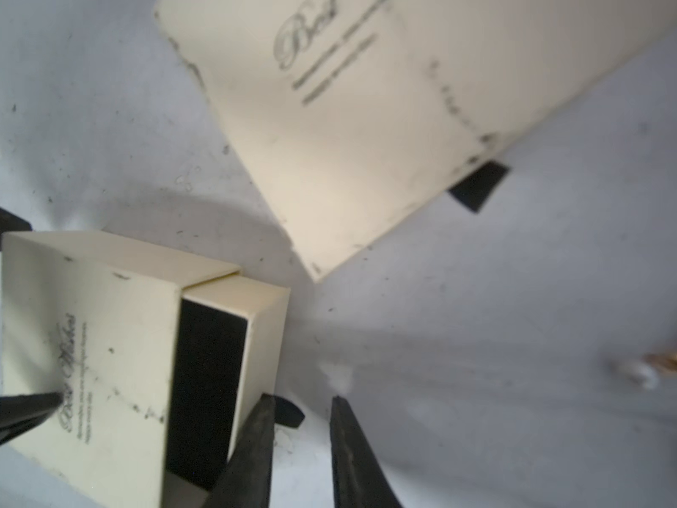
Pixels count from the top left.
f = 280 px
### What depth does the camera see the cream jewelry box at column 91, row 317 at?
3.2 inches, roughly.

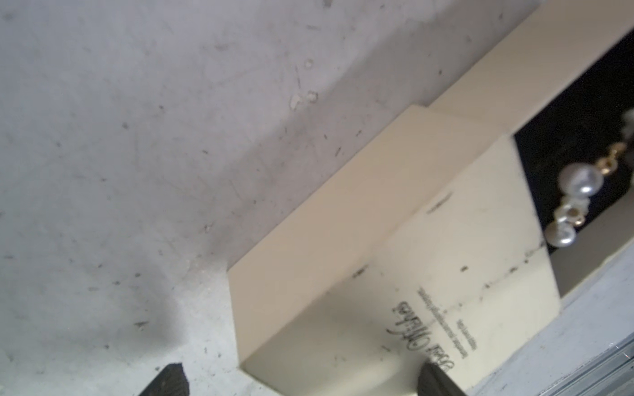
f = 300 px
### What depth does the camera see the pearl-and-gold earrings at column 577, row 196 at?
3.6 inches, roughly.

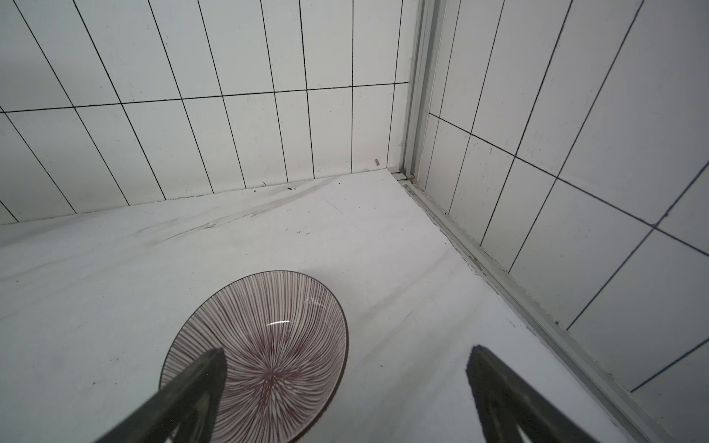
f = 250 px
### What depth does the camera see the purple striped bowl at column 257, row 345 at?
7.9 inches, roughly.

